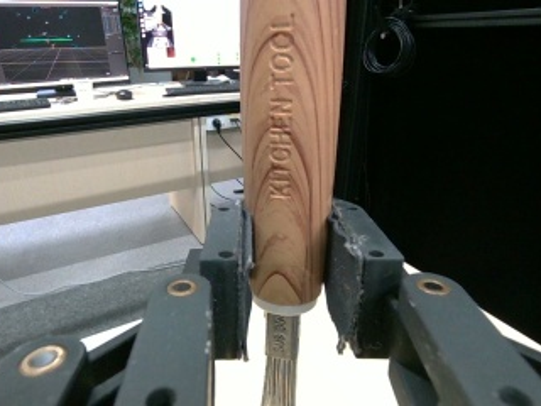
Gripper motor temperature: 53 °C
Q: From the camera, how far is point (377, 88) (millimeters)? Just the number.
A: 1407
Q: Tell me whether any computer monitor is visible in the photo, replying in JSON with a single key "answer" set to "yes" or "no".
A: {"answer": "yes"}
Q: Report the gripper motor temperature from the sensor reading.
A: 53 °C
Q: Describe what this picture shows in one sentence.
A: A dark two-jawed gripper holds a wood-grained handle embossed with "KITCHEN TOOL" above a bright white surface, with a desk and computer monitors in the background.
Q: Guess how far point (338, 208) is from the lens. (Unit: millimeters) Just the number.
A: 114
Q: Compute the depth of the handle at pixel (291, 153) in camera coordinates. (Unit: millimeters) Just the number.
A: 92
